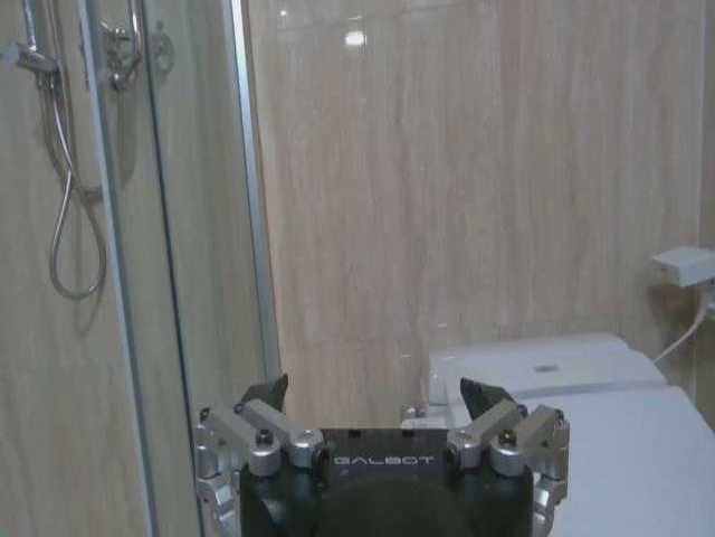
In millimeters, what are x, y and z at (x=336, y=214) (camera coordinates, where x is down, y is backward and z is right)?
(-113, -908, -59)

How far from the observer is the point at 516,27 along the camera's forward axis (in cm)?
86.8

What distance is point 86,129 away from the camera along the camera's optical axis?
35.94 inches

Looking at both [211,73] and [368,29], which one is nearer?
[211,73]

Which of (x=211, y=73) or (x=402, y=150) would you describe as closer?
(x=211, y=73)

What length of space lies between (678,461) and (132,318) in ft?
2.59

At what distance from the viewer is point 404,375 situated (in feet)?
2.99

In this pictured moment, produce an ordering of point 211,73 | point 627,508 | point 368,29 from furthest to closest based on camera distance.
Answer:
point 368,29
point 211,73
point 627,508

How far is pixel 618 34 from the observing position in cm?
85.4

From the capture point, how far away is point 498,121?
88.1 centimetres

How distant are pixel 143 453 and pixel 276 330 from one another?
468 millimetres

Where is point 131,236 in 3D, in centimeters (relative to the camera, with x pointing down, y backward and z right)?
(-3.8, -47.7, -30.3)

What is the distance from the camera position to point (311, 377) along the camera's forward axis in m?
0.92

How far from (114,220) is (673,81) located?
3.815 feet

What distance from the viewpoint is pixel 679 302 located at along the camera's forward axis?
85.7 cm

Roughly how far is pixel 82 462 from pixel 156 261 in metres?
0.81

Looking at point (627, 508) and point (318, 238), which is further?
point (318, 238)

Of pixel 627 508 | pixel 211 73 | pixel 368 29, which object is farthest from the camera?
pixel 368 29

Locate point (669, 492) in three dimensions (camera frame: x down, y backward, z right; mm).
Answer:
(240, -528, 456)

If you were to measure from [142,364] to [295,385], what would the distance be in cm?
49.2

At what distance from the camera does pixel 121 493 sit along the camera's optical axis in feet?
3.29

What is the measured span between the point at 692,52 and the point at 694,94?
0.07m

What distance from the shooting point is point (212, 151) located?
0.74 m
